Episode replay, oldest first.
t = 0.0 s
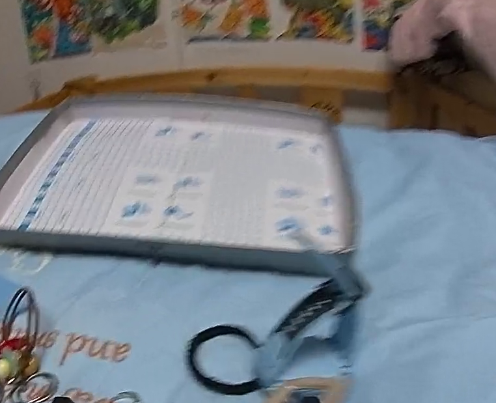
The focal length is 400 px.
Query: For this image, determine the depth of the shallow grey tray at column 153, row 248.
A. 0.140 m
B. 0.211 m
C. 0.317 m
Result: C
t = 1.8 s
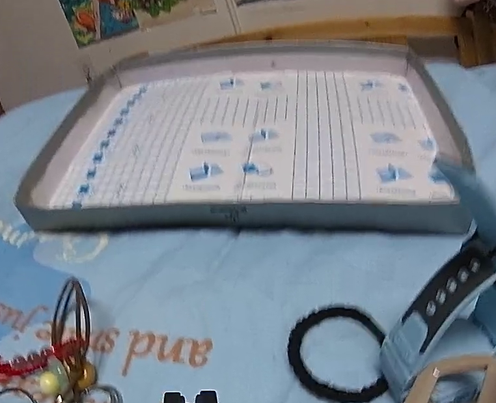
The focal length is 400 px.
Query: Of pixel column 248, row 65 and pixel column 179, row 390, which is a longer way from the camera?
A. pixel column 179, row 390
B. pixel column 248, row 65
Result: B
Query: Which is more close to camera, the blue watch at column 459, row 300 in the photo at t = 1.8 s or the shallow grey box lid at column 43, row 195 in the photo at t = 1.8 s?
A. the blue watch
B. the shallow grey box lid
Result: A
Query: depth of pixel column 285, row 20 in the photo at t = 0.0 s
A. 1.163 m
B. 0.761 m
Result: A
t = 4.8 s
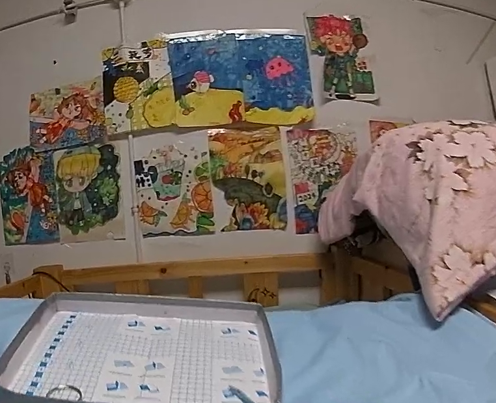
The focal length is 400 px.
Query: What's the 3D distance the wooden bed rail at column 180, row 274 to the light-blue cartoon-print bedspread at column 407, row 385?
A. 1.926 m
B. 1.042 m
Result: B
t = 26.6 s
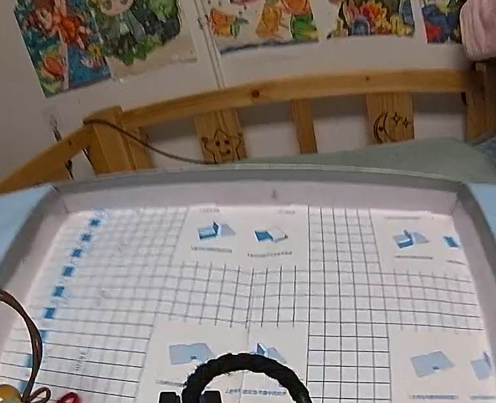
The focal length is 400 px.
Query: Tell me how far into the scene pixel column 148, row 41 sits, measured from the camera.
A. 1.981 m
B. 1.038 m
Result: B
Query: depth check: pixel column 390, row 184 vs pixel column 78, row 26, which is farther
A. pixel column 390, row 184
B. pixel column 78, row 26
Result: B
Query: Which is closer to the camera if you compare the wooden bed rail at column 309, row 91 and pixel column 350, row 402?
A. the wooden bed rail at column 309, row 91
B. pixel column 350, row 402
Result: B
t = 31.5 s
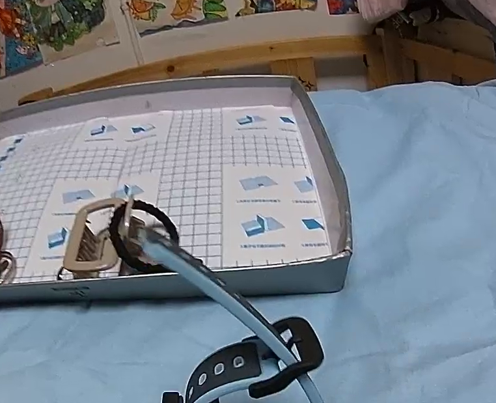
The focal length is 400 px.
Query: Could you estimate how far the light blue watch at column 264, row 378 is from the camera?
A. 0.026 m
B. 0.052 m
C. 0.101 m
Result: C
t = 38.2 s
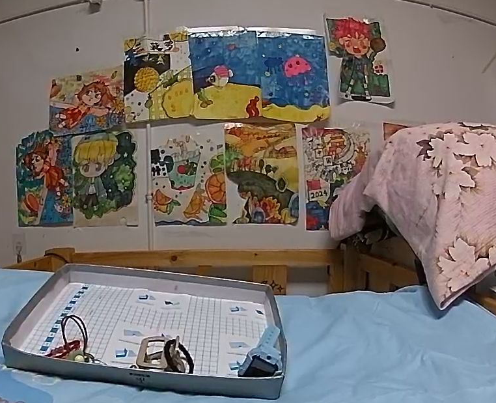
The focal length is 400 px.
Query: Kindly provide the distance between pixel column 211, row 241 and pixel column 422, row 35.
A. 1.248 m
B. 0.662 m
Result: A
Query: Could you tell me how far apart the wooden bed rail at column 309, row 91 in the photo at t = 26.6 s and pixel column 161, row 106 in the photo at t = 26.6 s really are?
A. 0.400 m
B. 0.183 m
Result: A
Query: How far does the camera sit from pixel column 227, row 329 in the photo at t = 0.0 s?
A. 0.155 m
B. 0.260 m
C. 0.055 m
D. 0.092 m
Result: B
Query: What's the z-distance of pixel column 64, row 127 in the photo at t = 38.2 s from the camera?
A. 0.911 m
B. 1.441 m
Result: B
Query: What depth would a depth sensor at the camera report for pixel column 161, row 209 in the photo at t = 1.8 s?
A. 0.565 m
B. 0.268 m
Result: B
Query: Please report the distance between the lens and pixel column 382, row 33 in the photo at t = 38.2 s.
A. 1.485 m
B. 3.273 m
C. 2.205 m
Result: A
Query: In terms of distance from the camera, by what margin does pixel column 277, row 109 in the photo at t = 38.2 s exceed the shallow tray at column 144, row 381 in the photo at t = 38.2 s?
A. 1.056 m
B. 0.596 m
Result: A
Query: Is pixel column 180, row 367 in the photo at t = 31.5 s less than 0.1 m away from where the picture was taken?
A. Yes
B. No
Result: B
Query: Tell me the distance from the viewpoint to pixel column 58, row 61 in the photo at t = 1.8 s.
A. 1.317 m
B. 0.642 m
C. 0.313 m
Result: A
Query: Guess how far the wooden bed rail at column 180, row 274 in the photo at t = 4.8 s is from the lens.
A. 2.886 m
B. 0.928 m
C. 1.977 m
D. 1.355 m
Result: D
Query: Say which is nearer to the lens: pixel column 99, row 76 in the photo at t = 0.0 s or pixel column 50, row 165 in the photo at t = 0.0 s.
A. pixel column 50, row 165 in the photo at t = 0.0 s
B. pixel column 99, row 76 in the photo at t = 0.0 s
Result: A
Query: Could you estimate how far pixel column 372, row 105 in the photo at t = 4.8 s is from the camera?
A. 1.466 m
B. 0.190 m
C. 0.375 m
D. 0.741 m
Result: A
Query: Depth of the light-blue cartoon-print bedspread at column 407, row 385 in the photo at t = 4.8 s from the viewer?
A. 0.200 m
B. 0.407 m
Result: B
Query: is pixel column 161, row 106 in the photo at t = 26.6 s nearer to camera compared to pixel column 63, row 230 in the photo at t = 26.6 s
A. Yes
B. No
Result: B
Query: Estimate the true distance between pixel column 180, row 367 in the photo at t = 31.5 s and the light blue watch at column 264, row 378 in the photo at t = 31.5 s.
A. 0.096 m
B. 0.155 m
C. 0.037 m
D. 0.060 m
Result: A
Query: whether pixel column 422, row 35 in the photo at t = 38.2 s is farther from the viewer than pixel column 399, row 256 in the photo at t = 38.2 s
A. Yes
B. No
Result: A
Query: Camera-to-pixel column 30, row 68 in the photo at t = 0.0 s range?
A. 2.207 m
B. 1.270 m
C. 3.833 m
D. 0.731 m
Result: B
